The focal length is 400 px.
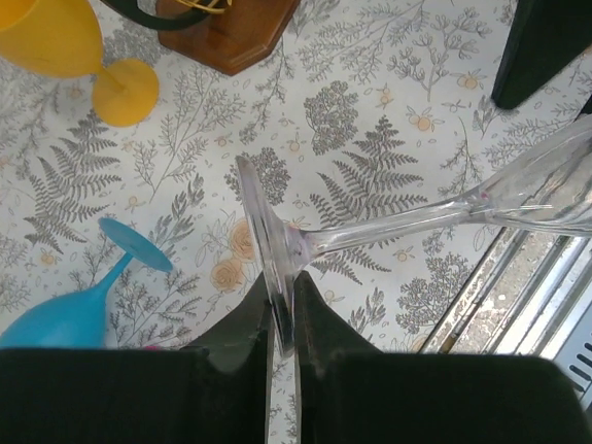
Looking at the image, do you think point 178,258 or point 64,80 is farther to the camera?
point 64,80

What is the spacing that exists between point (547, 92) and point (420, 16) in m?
0.14

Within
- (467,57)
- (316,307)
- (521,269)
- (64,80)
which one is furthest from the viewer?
(64,80)

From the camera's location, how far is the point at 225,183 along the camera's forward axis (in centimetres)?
38.8

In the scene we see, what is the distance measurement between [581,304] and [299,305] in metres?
0.33

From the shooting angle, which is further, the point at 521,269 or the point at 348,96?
the point at 348,96

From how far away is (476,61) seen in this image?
375mm

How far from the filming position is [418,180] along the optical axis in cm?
36.6

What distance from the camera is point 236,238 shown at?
0.38 metres

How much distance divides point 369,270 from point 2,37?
0.32m

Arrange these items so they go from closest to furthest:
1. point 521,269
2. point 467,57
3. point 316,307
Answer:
1. point 316,307
2. point 521,269
3. point 467,57

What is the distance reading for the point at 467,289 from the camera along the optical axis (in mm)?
347

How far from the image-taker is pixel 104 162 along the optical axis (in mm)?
408

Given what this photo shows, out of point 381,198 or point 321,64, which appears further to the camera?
point 321,64

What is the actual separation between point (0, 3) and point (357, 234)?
1.101ft

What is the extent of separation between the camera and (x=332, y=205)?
0.37 m

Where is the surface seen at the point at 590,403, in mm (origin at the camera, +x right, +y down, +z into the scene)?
(240, 147, 323)

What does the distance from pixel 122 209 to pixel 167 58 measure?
6.48 inches

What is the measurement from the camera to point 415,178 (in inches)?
14.43

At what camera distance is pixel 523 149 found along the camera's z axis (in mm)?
359

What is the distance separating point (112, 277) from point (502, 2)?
0.44 m

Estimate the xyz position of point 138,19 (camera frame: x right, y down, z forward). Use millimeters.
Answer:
(-120, -155, 303)

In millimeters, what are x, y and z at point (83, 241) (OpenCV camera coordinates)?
(-214, 20, 398)
